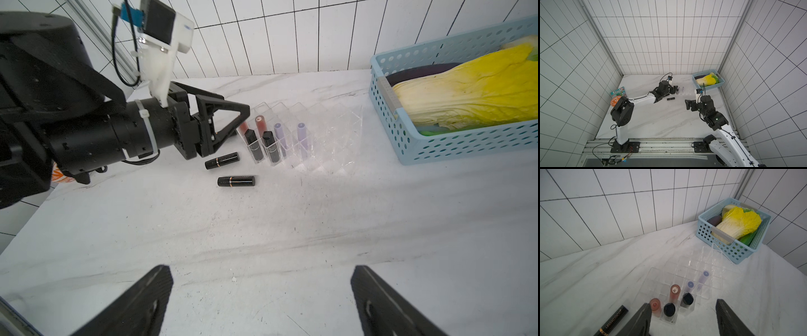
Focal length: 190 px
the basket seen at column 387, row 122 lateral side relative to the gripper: right
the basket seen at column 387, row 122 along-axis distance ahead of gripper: 299 millimetres
